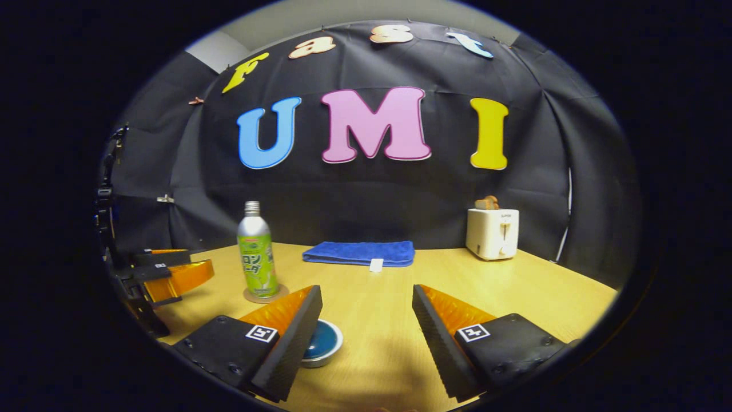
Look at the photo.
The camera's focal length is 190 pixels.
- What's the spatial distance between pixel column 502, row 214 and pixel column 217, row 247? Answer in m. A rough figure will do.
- Approx. 1.23 meters
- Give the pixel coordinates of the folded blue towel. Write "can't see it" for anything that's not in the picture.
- column 360, row 253
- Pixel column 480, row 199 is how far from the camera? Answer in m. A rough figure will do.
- Approx. 0.61 meters
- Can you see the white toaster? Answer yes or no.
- Yes
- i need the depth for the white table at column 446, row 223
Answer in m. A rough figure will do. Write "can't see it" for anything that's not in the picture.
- can't see it
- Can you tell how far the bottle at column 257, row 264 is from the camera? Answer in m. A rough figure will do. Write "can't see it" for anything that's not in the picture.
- Approx. 0.28 meters
